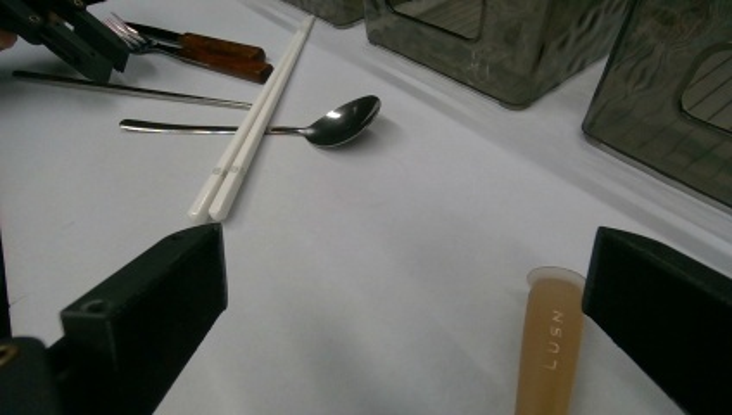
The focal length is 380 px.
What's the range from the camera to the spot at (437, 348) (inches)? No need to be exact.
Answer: approx. 5 in
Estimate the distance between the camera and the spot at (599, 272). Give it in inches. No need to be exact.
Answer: approx. 3 in
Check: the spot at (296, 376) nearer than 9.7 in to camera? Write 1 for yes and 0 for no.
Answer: 1
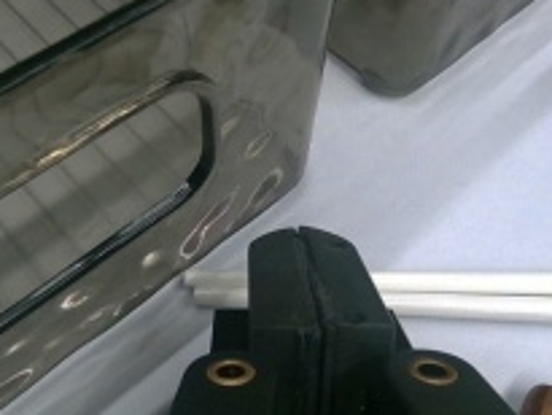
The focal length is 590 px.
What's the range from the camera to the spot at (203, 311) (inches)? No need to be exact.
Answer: approx. 5 in
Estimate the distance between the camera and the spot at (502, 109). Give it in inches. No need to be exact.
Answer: approx. 7 in
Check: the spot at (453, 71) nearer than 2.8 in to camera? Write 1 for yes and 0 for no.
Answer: 0
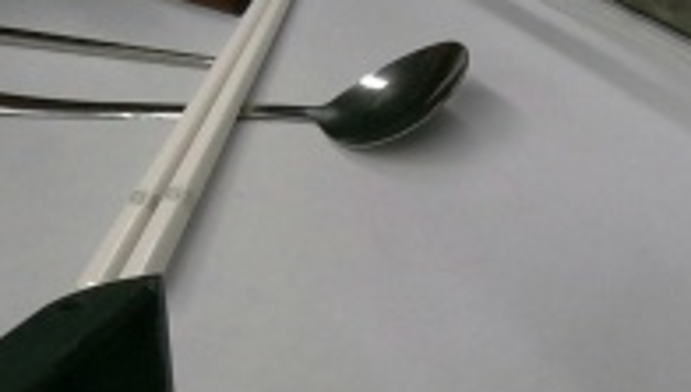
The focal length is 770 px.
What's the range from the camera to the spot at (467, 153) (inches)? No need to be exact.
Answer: approx. 8 in
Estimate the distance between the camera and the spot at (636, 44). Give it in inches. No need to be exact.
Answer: approx. 9 in
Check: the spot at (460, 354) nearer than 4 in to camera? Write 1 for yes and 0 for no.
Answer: 0
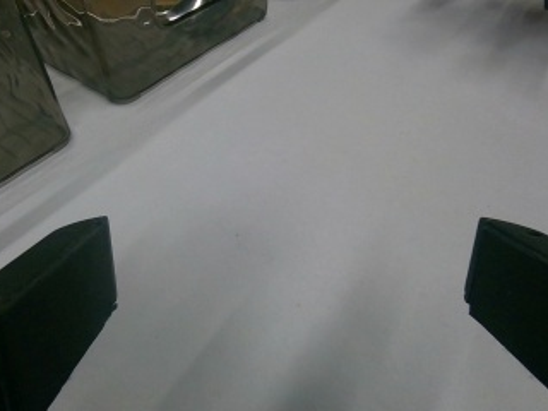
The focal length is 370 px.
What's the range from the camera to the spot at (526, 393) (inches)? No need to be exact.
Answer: approx. 5 in
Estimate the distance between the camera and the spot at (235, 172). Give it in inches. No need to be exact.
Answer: approx. 7 in
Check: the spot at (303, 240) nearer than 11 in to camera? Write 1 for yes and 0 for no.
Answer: 1
